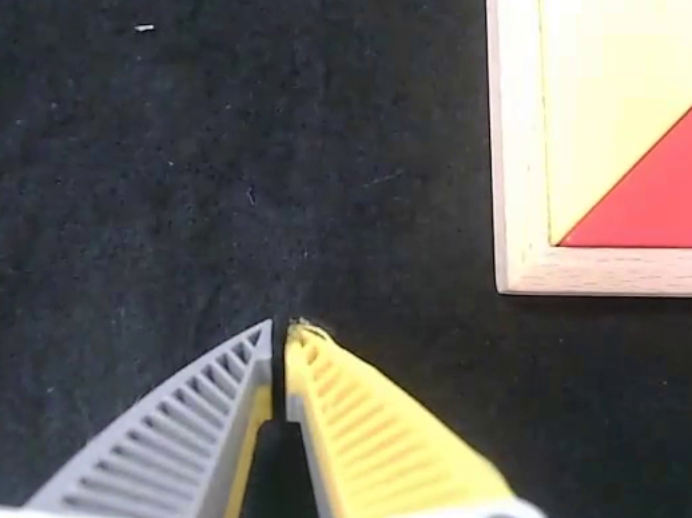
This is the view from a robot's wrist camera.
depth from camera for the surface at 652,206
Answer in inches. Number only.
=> 5.5
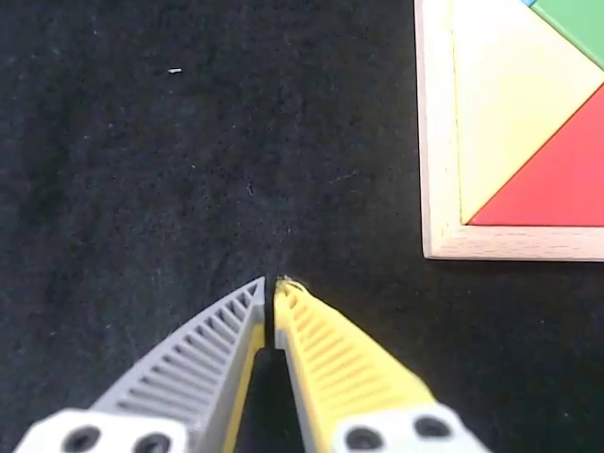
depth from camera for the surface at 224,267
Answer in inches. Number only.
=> 5.5
